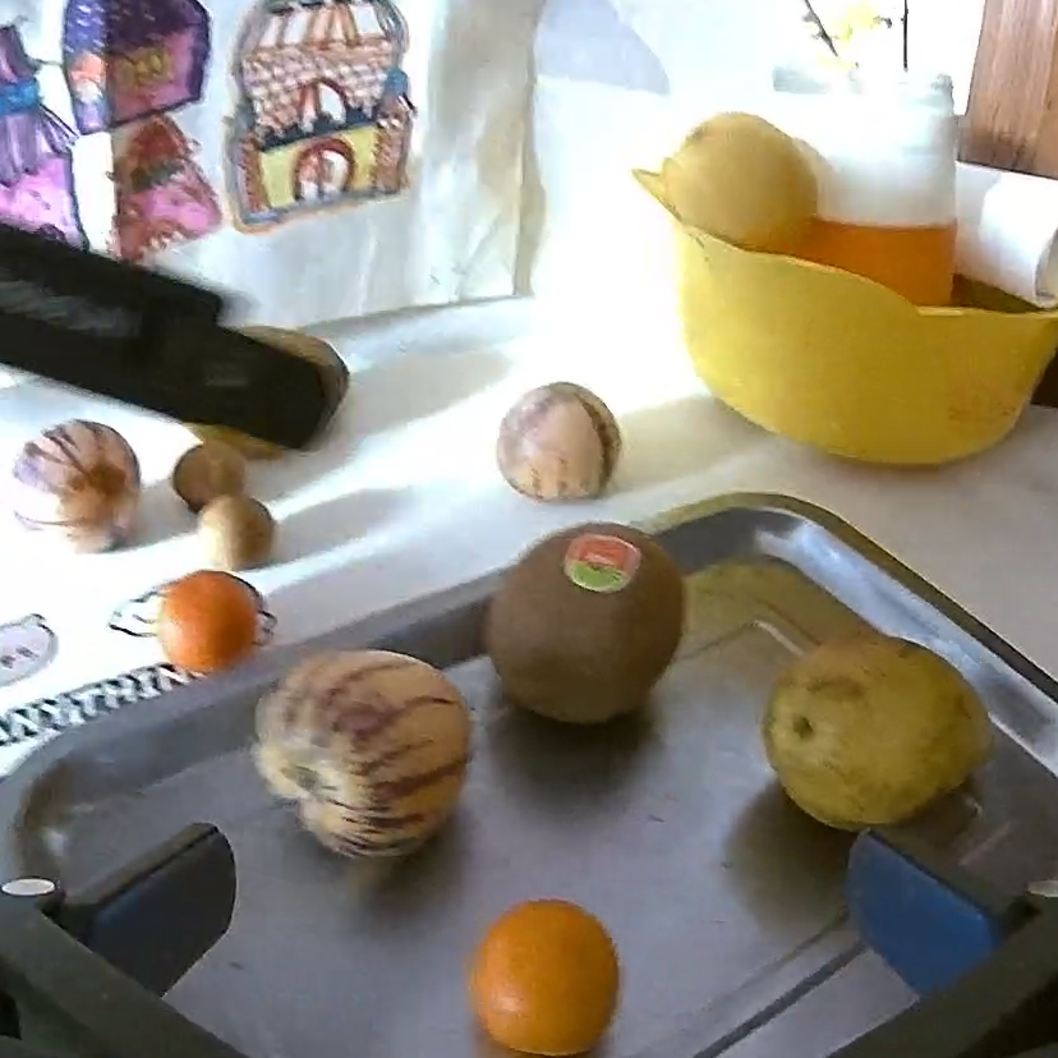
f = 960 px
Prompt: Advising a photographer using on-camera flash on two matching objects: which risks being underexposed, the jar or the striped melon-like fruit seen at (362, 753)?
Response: The jar.

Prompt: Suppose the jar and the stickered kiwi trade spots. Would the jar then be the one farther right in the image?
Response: No.

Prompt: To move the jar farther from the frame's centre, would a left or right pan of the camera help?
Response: Left.

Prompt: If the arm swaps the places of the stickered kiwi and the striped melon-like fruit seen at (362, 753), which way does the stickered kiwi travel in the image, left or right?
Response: Left.

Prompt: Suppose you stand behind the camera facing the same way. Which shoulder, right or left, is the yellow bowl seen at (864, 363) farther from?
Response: Left.

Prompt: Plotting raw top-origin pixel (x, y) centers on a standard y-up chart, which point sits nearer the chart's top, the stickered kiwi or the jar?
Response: The stickered kiwi.

